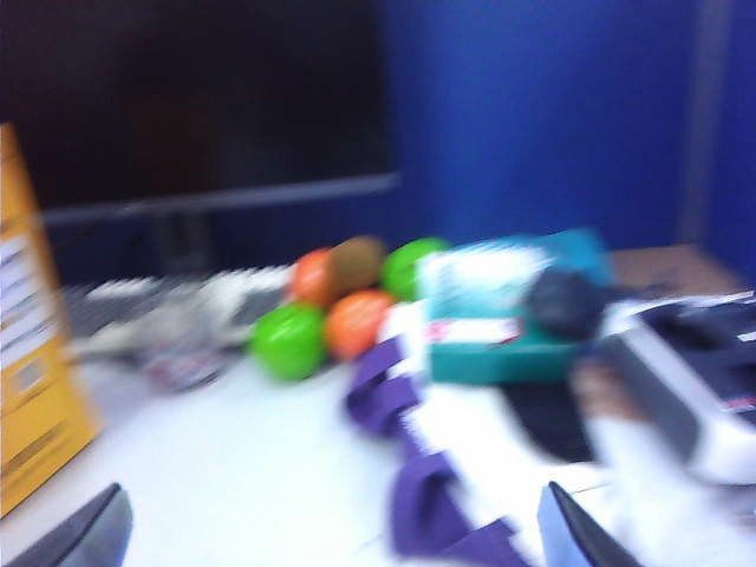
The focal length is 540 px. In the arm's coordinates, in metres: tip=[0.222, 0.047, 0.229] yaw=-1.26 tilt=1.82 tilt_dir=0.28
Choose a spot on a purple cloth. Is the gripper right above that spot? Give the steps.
Purple cloth: pixel (415, 496)
Spot straight below the gripper: below the picture
Offset right in the picture ≈ 0.001 m
Offset up in the picture ≈ 0.191 m
Picture right, in the arm's axes = (cos(yaw), sin(yaw)) = (cos(-1.26), sin(-1.26)) = (0.306, -0.952)
Picture up, in the arm's axes = (-sin(yaw), cos(yaw)) = (0.952, 0.306)
Move = offset right × picture right + offset up × picture up = 0.001 × (0.306, -0.952) + 0.191 × (0.952, 0.306) = (0.182, 0.057) m
Target = tip + move = (0.222, 0.047) + (0.182, 0.057) = (0.404, 0.104) m
Length of the move = √(0.182² + 0.057²) = 0.191 m
Lined up (within 0.02 m)? 0.191 ≥ 0.02, so no
